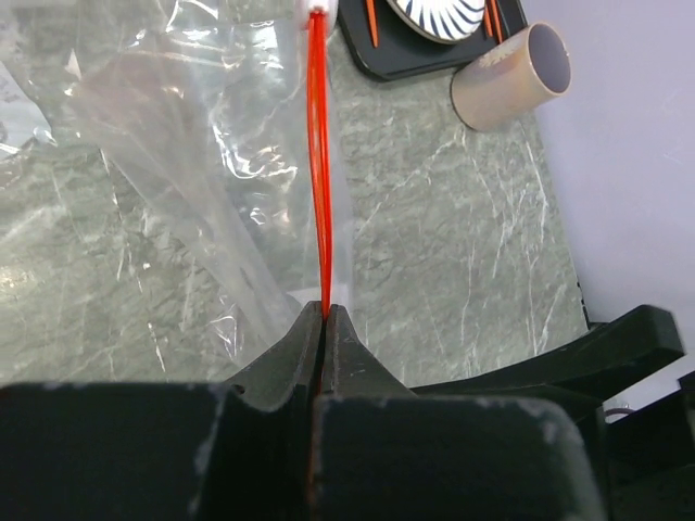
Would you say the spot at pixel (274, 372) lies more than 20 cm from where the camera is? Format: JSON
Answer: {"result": false}
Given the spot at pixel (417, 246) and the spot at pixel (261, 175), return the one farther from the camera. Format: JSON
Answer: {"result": "spot at pixel (417, 246)"}
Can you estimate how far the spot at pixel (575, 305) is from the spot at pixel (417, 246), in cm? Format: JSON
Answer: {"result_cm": 32.9}
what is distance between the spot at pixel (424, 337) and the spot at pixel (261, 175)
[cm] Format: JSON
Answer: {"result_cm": 25.1}
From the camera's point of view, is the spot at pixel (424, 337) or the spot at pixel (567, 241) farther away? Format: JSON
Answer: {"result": "spot at pixel (567, 241)"}
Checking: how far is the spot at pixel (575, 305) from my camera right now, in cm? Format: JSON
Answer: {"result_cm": 65.5}
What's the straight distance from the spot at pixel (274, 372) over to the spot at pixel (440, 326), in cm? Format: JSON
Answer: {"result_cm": 43.5}
